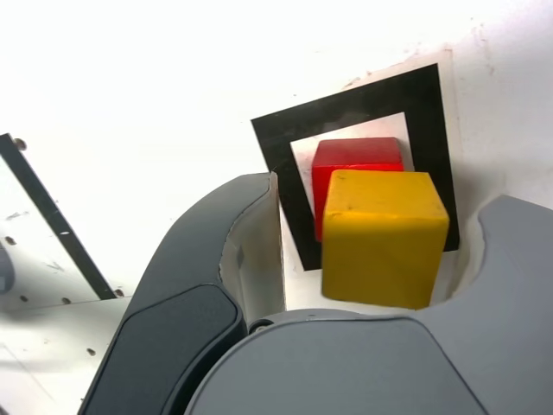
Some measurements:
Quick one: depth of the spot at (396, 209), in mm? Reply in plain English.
It's roughly 114 millimeters from the lens.

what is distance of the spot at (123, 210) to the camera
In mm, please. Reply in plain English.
It's 241 millimeters away.

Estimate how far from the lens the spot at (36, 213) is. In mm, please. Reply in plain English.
It's 263 millimeters away.

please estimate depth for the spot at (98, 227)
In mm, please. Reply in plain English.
255 millimeters, roughly.

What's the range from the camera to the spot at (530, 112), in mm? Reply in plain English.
The depth is 158 millimeters.

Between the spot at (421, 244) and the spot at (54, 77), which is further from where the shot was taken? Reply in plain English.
The spot at (54, 77), by depth.

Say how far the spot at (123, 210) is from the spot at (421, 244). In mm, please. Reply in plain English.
Roughly 204 millimeters.

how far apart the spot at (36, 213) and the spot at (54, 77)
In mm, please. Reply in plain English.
Around 115 millimeters, point to point.

